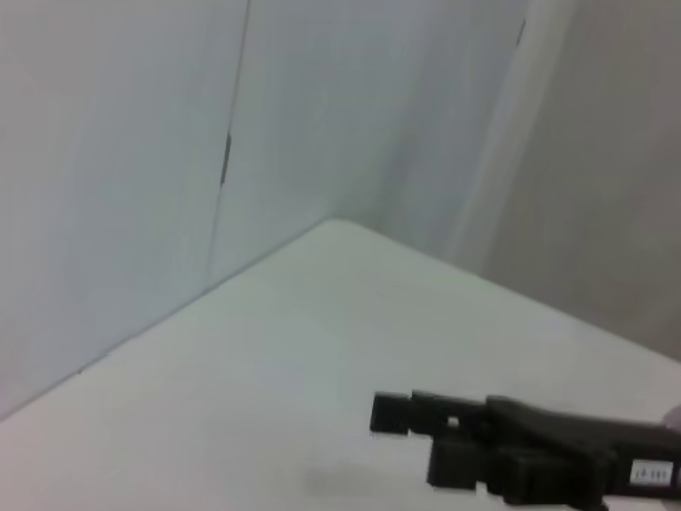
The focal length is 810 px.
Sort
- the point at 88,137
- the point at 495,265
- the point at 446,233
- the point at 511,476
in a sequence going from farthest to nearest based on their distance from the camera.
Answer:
the point at 495,265
the point at 446,233
the point at 88,137
the point at 511,476

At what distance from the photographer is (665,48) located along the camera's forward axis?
1257 millimetres

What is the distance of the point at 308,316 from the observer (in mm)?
681

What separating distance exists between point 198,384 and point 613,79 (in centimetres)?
97.1

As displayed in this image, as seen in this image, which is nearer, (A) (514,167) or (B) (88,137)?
(B) (88,137)

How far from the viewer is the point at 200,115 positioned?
21.24 inches

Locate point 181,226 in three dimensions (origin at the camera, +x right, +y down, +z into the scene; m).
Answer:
(-0.115, -0.021, 0.584)

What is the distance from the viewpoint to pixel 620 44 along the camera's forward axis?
1.281 m

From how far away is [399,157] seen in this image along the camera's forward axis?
3.021 ft

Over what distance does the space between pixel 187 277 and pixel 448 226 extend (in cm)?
65.8

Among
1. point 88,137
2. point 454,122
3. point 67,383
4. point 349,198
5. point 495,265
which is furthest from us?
point 495,265

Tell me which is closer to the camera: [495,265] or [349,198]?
[349,198]

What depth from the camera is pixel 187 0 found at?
1.556 feet

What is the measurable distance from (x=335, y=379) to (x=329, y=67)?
25.6cm

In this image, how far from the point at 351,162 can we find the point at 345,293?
0.150 m

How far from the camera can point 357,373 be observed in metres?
0.627

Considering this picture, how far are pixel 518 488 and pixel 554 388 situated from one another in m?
0.308

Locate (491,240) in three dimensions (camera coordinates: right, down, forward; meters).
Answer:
(0.269, -0.028, 1.474)

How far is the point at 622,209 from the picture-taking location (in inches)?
53.66

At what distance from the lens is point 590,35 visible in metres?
1.295

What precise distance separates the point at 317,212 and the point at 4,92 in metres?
0.435

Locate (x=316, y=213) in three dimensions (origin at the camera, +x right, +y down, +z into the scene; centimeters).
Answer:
(-2.3, -4.1, 79.3)

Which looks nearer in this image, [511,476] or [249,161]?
[511,476]
